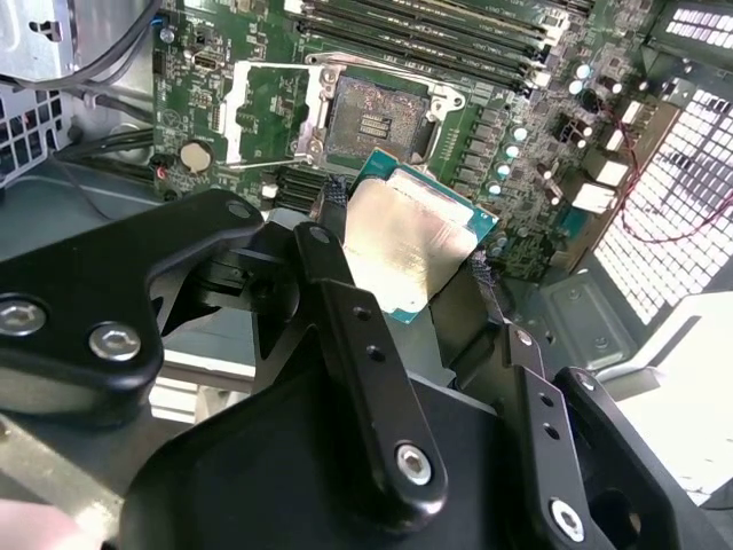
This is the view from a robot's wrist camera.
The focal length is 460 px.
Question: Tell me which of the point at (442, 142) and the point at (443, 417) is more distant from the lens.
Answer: the point at (442, 142)

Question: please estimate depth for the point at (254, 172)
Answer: about 12.6 in

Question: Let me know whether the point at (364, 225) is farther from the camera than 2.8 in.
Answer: yep

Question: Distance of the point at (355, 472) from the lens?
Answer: about 2.4 in

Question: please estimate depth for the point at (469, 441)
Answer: about 3.1 in

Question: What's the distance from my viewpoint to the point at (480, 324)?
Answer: about 4.9 in

